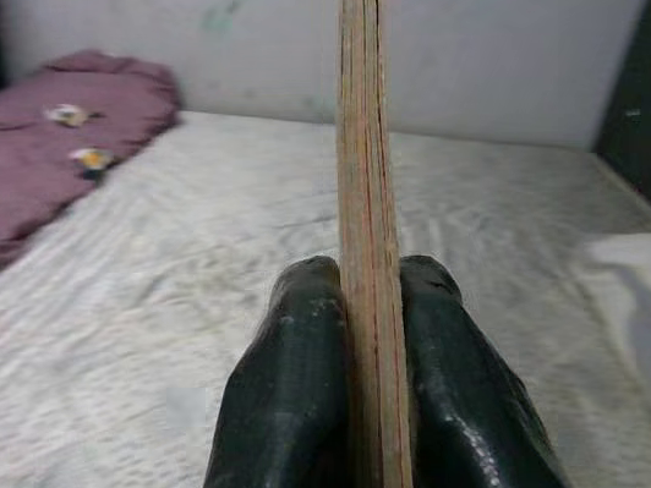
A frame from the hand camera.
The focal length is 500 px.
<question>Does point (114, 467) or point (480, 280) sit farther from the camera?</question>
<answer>Point (480, 280)</answer>
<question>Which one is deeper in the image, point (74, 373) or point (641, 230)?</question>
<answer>Point (641, 230)</answer>
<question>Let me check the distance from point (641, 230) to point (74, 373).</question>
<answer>42.3 inches</answer>
